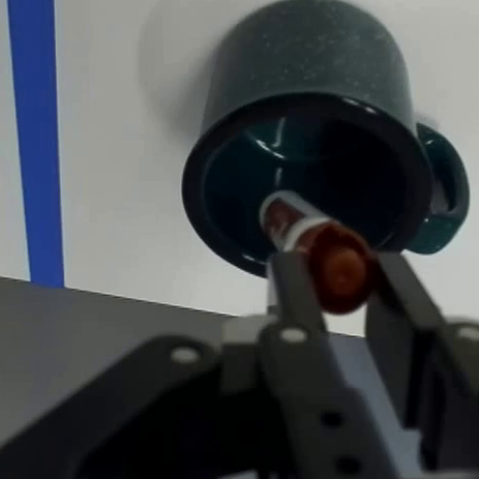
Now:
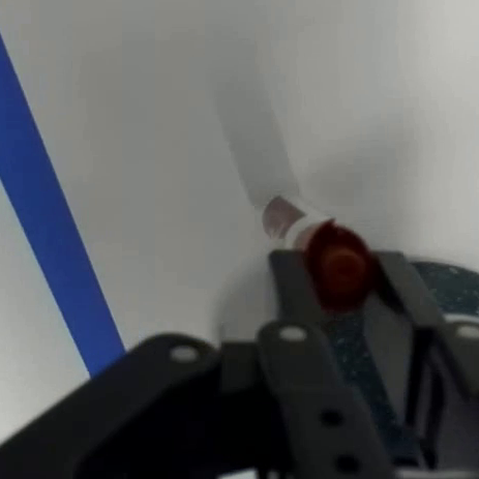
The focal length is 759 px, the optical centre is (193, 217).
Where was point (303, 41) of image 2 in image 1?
out of view
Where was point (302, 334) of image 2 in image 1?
on the gripper
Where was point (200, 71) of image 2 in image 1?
out of view
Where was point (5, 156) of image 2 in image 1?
out of view
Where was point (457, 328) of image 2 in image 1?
on the gripper
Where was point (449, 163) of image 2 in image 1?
out of view
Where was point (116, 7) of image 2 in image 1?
out of view
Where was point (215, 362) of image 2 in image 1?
on the gripper
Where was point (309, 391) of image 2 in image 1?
on the gripper
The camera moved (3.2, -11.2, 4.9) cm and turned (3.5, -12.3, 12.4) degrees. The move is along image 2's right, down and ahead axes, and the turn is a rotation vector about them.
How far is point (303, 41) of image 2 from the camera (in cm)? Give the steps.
Match in image 1: out of view, so can't triangulate
Estimated depth ≈ 23.4 cm
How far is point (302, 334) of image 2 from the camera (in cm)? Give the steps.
Match in image 1: it moves with the camera, so can't triangulate
Estimated depth ≈ 12.7 cm
